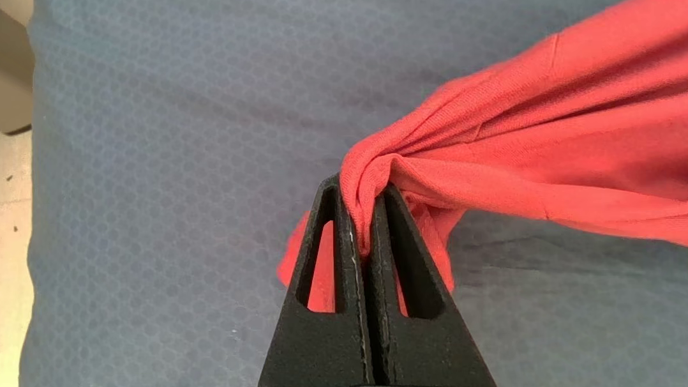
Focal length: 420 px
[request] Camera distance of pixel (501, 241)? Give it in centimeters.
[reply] 20.1 cm.
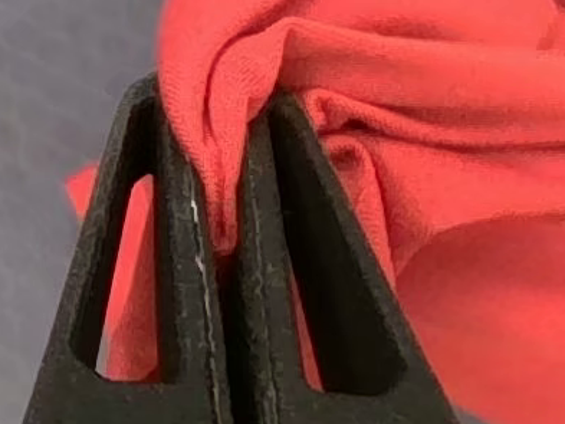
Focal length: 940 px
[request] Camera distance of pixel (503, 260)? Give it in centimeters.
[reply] 17.1 cm.
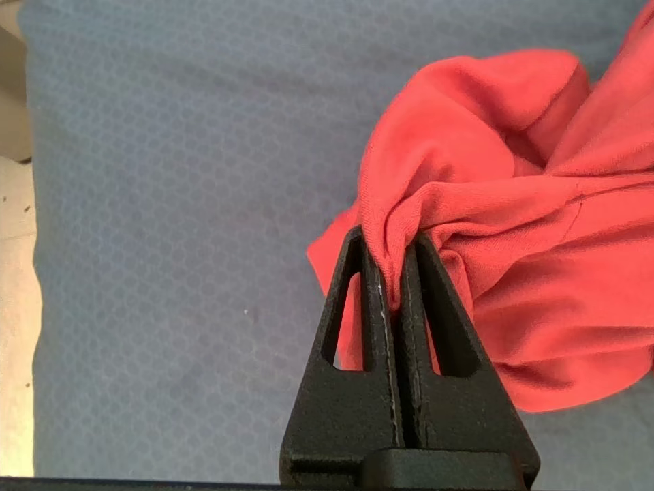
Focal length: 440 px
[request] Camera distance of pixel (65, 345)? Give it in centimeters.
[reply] 23.6 cm.
